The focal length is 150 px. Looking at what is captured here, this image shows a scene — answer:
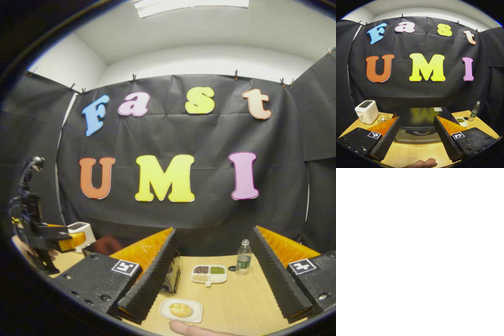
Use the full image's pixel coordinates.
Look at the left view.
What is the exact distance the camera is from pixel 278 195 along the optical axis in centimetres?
71.2

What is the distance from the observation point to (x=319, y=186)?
51.3cm

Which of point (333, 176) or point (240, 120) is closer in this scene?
point (333, 176)

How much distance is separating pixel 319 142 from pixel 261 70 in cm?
97.8

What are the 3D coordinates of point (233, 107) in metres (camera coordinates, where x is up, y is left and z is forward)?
(0.482, -0.426, 0.884)

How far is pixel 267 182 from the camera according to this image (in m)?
0.751

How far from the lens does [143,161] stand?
92.7cm

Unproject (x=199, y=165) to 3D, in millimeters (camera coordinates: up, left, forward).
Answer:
(17, -183, 863)

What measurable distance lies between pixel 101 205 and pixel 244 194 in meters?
0.918

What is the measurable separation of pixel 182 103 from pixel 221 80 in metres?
0.406

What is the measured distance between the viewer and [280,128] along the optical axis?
770mm

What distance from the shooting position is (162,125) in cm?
95.9

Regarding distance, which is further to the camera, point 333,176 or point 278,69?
point 278,69

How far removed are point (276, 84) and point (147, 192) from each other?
4.617 ft

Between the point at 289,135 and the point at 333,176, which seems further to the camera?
the point at 289,135

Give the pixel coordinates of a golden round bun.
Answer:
(181, 309)

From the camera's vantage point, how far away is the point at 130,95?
103.2cm

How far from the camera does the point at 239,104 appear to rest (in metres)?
0.881
